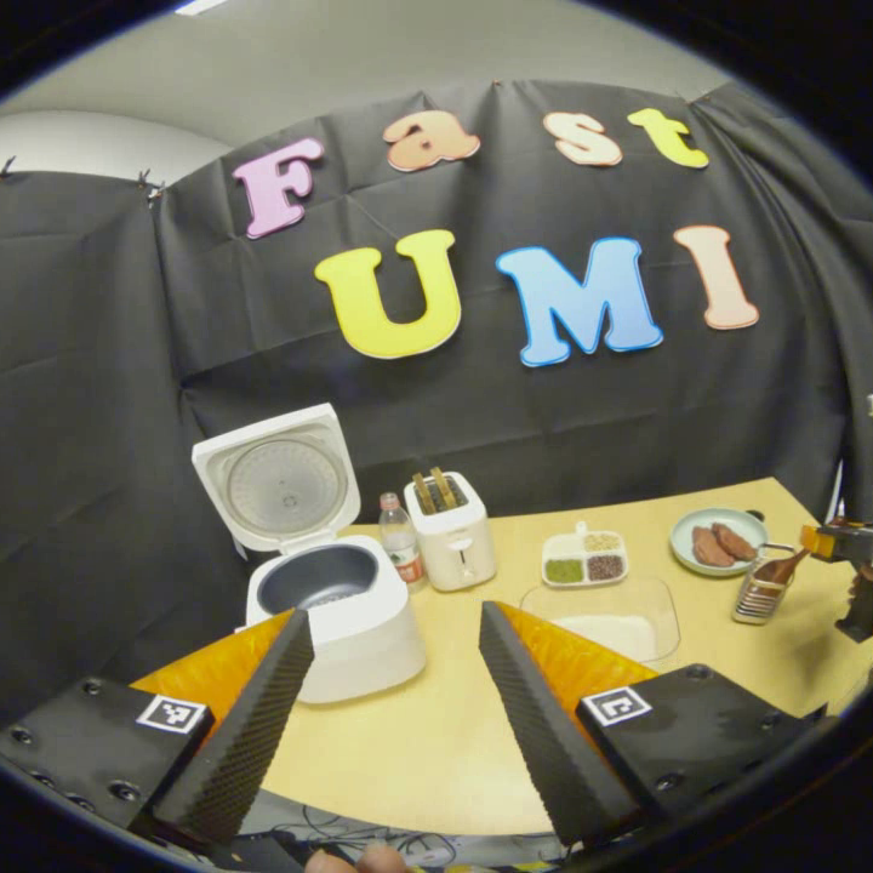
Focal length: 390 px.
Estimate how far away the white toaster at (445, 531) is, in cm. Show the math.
Actual size ≈ 12.9 cm
Opposite edges: (418, 541), (486, 519)
Size in pixels = √((486 - 418)² + (541 - 519)²) = 71 px
Depth = focal length · actual size / size in pixels = 390 · 12.9 / 71 = 70.9 cm
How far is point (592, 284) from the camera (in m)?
0.74
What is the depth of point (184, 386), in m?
1.10
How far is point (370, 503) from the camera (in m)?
1.08
